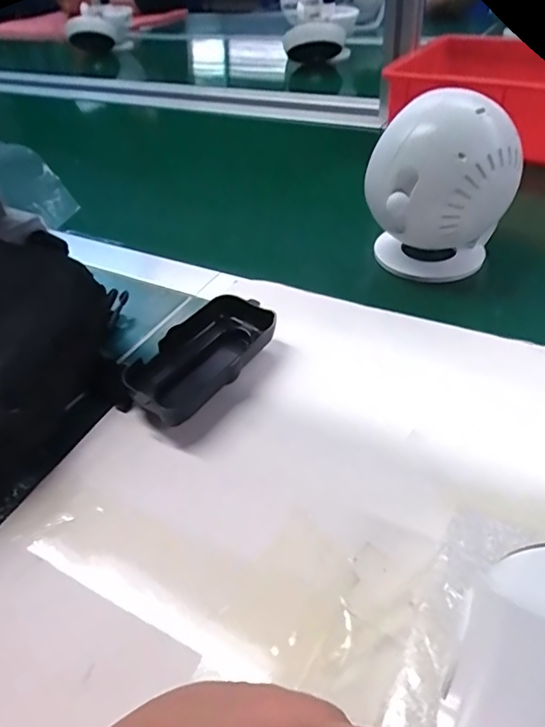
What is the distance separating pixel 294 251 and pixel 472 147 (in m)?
1.196

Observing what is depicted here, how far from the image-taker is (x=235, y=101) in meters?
1.020

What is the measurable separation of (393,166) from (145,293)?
218 millimetres

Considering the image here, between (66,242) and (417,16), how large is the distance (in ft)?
1.710

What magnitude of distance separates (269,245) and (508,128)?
1.145 m

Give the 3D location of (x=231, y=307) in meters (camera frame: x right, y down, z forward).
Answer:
(-0.030, -0.040, 0.373)

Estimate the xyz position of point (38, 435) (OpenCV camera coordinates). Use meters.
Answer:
(-0.137, 0.042, 0.302)

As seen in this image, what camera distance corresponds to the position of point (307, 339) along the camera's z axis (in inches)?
14.85

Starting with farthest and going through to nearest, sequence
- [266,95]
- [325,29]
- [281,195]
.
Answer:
[281,195], [266,95], [325,29]

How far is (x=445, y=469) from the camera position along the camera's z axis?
281 mm

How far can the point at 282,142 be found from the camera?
1144mm

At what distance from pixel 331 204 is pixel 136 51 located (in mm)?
600

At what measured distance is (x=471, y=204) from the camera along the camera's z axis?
36.4 centimetres

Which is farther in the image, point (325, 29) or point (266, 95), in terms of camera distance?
point (266, 95)

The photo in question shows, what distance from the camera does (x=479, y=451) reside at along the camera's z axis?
0.950 ft

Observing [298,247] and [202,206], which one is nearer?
[202,206]

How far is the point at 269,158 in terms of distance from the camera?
1.213 meters

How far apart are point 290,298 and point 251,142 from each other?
0.835 meters

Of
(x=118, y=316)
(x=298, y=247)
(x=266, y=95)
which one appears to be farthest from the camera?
(x=298, y=247)

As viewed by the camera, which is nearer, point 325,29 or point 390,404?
point 390,404

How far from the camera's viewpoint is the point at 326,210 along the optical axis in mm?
1423

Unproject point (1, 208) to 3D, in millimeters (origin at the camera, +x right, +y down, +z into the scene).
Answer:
(-228, -130, 434)

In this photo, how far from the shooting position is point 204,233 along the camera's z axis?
145.1 cm
